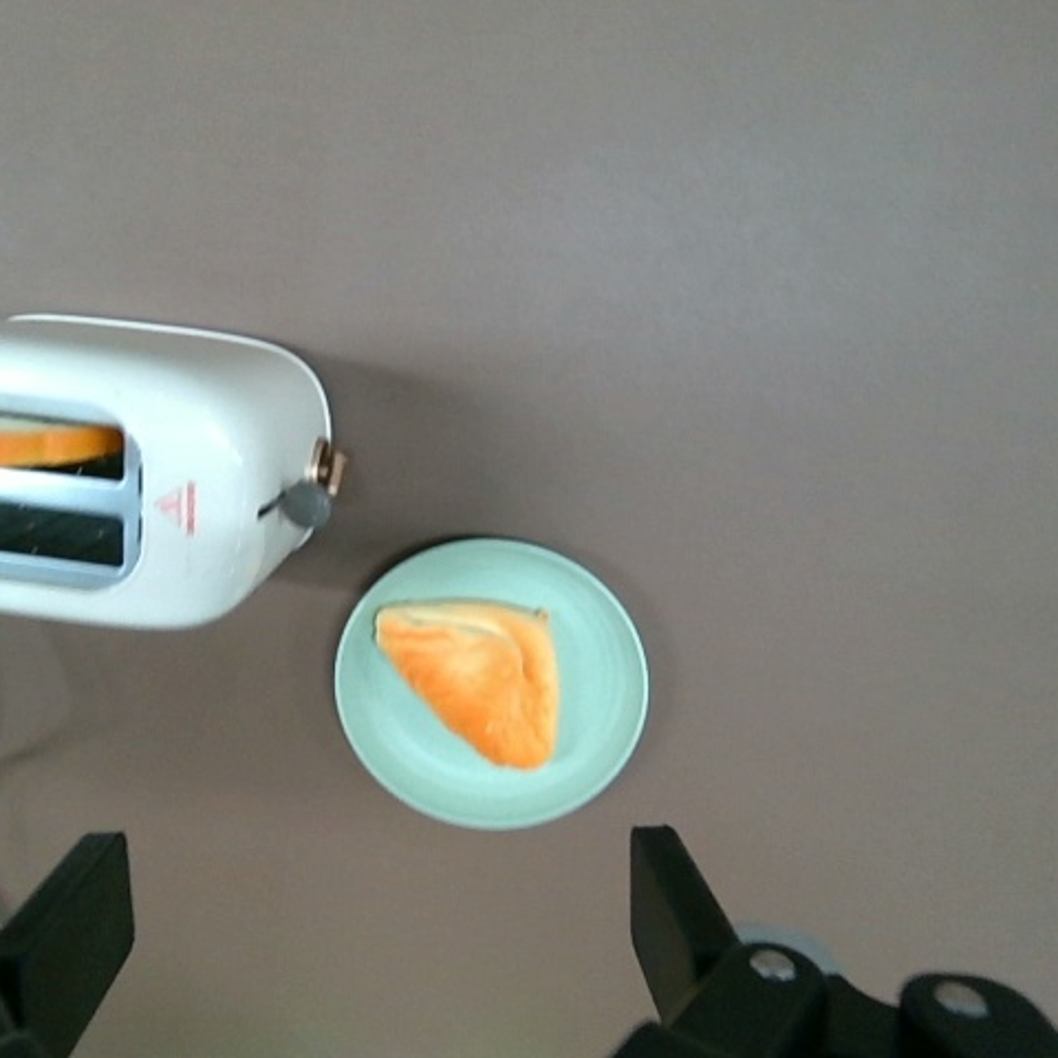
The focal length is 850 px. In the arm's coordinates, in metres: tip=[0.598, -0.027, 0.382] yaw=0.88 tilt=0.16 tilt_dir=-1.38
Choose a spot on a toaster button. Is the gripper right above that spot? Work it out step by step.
Toaster button: at (307, 508)
Going straight down, the gripper lands at: (492, 458)
Gap right in the picture: about -0.084 m
Gap up in the picture: about -0.002 m
Picture right, in the arm's axes = (cos(yaw), sin(yaw)) = (cos(0.88), sin(0.88)) = (0.637, 0.771)
Picture up, in the arm's axes = (-sin(yaw), cos(yaw)) = (-0.771, 0.637)
Move = gap right * picture right + gap up * picture up = -0.084 * (0.637, 0.771) + (-0.002) * (-0.771, 0.637) = (-0.052, -0.066) m
Target = tip + move = (0.598, -0.027) + (-0.052, -0.066) = (0.546, -0.093) m
Length of the move = sqrt((-0.052)^2 + (-0.066)^2) = 0.084 m
Lined up (within 0.02 m)? 0.084 >= 0.02, so no
